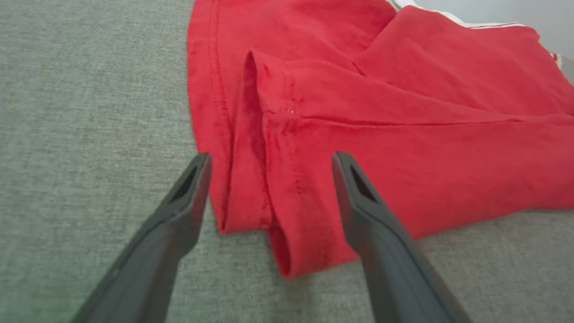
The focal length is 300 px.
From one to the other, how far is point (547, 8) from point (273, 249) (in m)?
0.77

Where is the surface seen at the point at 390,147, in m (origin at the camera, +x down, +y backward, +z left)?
(-0.006, -0.148, -0.049)

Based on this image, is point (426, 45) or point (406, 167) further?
point (426, 45)

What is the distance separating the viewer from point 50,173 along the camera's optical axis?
0.326 ft

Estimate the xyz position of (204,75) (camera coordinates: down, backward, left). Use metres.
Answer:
(-0.043, -0.147, 0.042)

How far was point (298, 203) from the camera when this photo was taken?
0.386 ft

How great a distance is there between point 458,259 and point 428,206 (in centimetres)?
2.6

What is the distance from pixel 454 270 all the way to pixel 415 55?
13.7 centimetres

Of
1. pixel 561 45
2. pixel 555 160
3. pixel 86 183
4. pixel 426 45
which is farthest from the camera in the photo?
pixel 561 45

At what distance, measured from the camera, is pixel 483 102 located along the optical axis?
0.653ft

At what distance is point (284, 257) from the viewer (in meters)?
0.11

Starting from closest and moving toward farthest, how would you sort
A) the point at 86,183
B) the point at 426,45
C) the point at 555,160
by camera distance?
the point at 86,183
the point at 555,160
the point at 426,45

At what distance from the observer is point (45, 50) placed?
5.11 inches

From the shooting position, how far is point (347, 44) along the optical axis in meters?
0.20

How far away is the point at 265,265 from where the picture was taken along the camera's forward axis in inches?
4.24

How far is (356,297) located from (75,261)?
9.6 cm

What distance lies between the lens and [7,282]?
0.262 ft

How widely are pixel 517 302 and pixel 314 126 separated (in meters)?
0.12

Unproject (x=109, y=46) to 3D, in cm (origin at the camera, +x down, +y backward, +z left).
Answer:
(-5.8, -14.4, 9.0)

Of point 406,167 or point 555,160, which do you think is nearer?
point 406,167

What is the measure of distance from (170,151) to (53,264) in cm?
5.4

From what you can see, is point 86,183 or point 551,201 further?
point 551,201

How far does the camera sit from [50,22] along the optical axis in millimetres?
142
